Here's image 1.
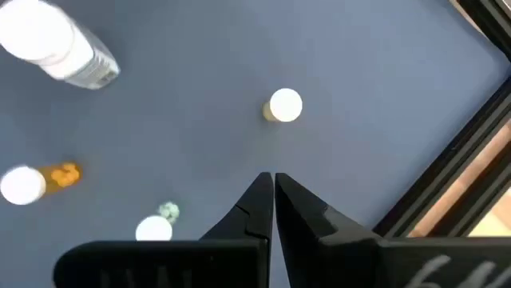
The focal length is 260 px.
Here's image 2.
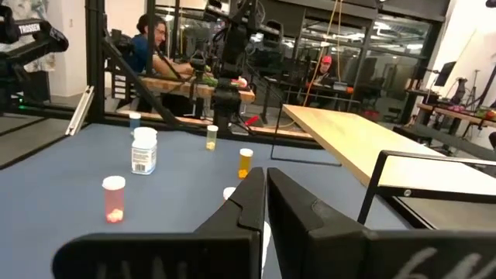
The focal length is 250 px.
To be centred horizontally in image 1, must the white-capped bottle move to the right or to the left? right
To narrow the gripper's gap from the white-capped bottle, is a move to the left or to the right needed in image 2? left
